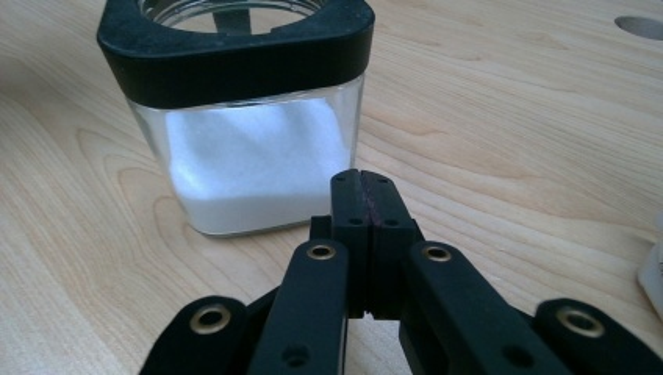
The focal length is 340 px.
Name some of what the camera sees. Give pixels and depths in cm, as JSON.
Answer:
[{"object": "jar", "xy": [250, 157], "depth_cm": 12.1}]

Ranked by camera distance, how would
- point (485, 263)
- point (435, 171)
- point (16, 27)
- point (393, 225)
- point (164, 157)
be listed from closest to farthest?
point (393, 225) < point (164, 157) < point (485, 263) < point (435, 171) < point (16, 27)

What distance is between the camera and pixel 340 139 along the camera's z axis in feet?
0.448

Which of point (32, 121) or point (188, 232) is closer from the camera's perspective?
point (188, 232)

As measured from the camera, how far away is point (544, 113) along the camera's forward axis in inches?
8.04

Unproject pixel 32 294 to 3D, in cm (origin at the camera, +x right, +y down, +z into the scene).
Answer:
(-10.8, 3.9, 12.2)

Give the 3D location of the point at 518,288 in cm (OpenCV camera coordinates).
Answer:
(7.1, 3.9, 12.9)

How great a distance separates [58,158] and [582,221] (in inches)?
9.89

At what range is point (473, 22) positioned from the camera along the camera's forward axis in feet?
0.947

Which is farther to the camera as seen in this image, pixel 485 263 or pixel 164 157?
pixel 485 263

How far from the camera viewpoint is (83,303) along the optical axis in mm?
120

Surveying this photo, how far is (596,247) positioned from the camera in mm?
142

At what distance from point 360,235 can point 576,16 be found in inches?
13.78

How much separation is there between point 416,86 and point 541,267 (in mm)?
132

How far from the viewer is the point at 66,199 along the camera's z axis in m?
0.151

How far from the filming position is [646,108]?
21.0 centimetres

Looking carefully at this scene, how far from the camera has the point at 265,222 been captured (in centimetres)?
13.3

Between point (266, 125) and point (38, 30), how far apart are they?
26.5 cm
